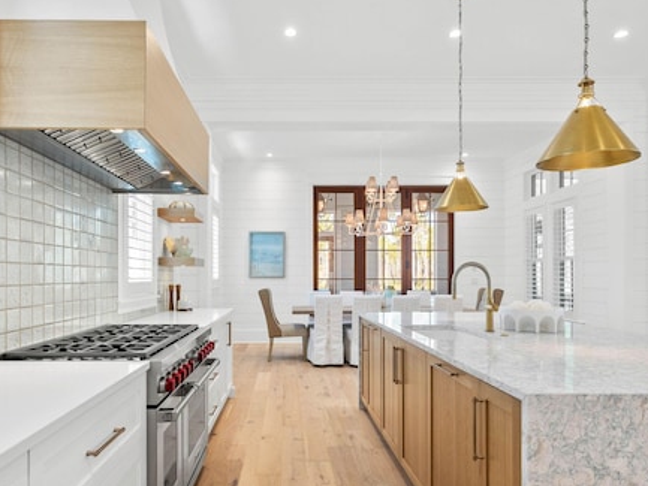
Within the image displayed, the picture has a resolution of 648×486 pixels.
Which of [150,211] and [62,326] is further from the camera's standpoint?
[150,211]

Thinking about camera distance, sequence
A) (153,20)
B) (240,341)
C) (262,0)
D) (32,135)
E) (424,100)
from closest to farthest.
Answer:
(32,135) → (153,20) → (262,0) → (424,100) → (240,341)

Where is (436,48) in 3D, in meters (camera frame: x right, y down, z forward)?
(0.99, -1.73, 4.67)

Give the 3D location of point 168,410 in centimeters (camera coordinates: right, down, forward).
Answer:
(-62, 66, 187)

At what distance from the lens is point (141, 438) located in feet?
5.68

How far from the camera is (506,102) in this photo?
17.6ft

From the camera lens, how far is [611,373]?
5.55 ft

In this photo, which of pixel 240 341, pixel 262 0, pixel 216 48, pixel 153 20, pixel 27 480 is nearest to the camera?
pixel 27 480

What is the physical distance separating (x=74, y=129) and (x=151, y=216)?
2.12 m

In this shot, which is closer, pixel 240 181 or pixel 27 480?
pixel 27 480

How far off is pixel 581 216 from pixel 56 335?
6.37 meters

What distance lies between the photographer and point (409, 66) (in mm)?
5024

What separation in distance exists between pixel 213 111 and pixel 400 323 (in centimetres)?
311

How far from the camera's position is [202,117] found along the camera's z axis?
5187 millimetres

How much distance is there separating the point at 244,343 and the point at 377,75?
485cm

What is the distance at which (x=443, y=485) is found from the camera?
2042mm

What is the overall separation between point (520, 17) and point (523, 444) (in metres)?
3.79

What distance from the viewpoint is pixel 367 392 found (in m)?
3.97

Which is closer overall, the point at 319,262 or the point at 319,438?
the point at 319,438

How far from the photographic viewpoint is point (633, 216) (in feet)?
17.7

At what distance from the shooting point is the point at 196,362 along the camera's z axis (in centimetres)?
255

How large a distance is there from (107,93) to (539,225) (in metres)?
7.40

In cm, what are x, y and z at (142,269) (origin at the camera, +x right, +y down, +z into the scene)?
(-137, 21, 362)
